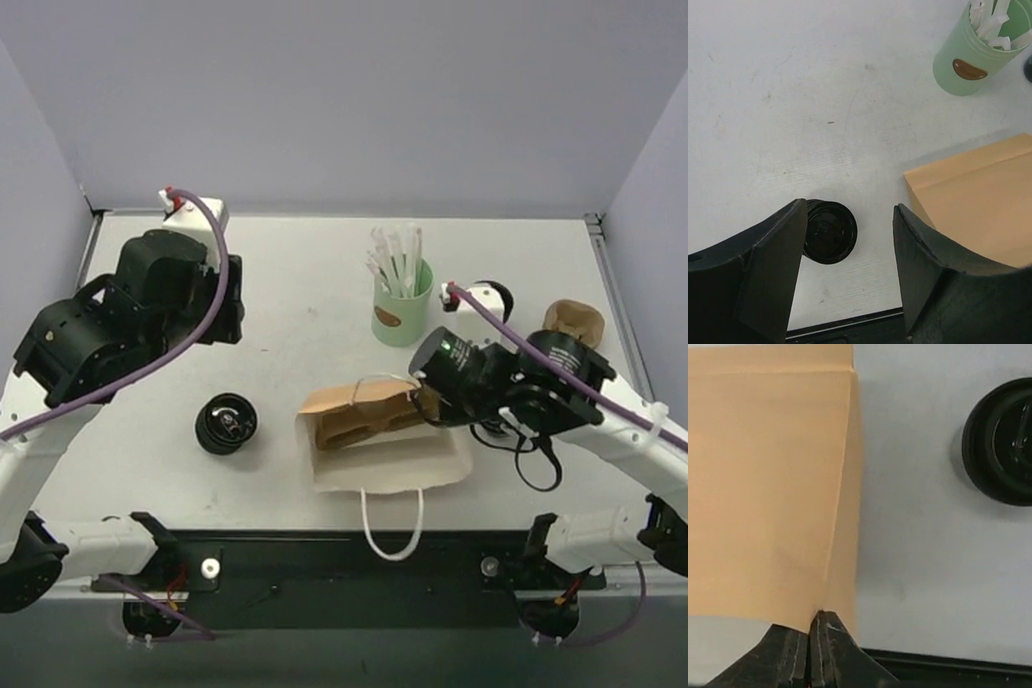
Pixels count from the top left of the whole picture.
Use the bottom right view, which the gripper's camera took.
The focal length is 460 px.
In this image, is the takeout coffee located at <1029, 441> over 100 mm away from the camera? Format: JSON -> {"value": true}
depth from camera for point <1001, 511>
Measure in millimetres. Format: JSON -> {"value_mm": 432}
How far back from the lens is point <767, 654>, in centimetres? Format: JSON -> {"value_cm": 9.5}
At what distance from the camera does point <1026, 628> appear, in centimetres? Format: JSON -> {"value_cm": 44.0}
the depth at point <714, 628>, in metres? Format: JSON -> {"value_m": 0.395}
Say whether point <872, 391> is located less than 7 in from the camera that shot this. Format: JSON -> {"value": false}
